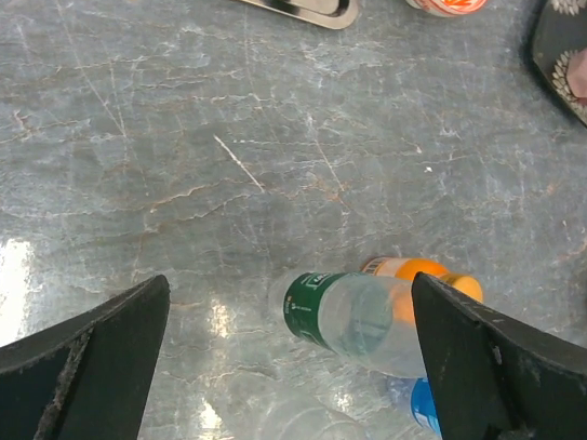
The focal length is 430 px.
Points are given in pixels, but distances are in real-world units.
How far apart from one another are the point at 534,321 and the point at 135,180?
534mm

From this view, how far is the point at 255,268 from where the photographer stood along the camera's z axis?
0.391 m

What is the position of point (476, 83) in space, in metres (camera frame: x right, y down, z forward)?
(0.232, -0.173, 0.537)

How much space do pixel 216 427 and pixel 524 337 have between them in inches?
13.36

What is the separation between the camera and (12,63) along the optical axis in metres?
0.316

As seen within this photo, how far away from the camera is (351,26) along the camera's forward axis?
456 millimetres

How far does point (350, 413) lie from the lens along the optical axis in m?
0.428

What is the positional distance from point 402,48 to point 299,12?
136 millimetres

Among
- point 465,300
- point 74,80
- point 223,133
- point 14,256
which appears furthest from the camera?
point 223,133

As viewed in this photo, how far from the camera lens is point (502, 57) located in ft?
1.846

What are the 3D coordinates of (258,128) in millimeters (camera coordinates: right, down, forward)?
(-33, -86, 401)

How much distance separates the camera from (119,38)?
35.0cm

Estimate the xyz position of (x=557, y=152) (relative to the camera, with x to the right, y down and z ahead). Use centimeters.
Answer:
(38.0, -9.7, 60.6)

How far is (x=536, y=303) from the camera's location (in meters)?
0.568

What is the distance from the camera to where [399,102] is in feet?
1.572

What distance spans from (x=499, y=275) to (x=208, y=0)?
46.2cm

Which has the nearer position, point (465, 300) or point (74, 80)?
point (465, 300)

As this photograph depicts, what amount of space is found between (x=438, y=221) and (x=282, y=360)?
24.4 centimetres

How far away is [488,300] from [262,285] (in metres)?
0.306

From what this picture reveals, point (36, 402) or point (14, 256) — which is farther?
point (14, 256)

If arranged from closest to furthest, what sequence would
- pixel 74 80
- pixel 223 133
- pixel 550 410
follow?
pixel 550 410 < pixel 74 80 < pixel 223 133

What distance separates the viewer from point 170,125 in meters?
0.365
